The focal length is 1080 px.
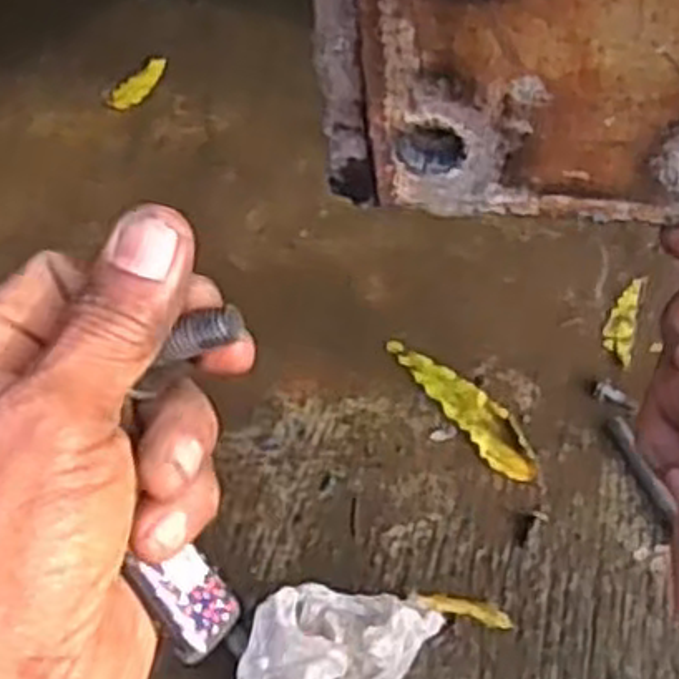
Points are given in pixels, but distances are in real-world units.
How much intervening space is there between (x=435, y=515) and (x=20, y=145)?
0.651m

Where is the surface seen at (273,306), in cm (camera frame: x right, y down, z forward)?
(-6.2, -3.3, 105.6)

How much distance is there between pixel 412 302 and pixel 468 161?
0.767m

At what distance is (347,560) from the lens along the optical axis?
0.867 meters

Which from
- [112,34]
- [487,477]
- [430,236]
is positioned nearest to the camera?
[487,477]

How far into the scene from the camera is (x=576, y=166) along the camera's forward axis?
27.8 cm

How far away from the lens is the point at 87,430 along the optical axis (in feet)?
0.835

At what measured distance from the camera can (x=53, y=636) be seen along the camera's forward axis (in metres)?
0.251

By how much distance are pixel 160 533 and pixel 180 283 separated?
63mm

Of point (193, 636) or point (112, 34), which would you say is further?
point (112, 34)

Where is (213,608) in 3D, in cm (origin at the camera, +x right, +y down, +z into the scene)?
(-3.2, 7.0, 29.6)

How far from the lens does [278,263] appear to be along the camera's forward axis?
110.0cm

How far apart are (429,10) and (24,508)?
0.142 m

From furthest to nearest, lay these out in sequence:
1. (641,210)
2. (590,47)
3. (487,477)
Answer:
1. (487,477)
2. (641,210)
3. (590,47)

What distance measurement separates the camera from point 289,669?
0.752 m

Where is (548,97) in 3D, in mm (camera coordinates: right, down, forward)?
(51, -60, 259)

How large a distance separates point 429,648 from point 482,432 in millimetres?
203

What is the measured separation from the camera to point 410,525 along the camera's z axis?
88.2 centimetres

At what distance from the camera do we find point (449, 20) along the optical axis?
0.806ft

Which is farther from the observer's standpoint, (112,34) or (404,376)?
(112,34)

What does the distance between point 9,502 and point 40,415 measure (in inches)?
0.76

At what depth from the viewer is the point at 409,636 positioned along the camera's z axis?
0.761 m

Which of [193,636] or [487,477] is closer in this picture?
[193,636]
